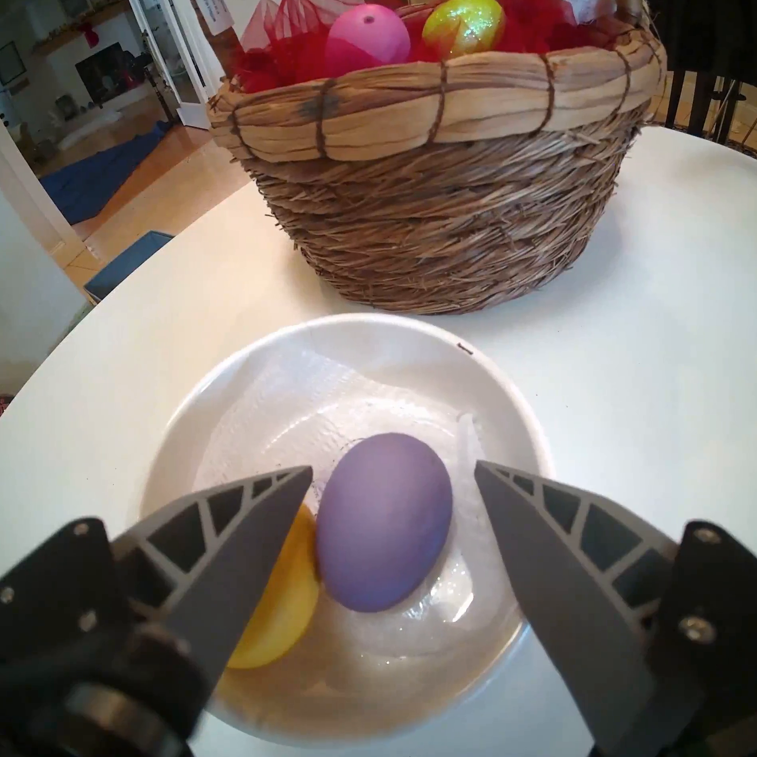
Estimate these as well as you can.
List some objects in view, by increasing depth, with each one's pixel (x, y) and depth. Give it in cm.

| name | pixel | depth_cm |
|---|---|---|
| white bowl | [305, 696] | 9.8 |
| yellow egg | [285, 609] | 10.1 |
| purple egg | [384, 513] | 11.0 |
| pink egg | [365, 36] | 15.1 |
| white paper towel | [304, 406] | 17.5 |
| blue rug | [80, 190] | 275.9 |

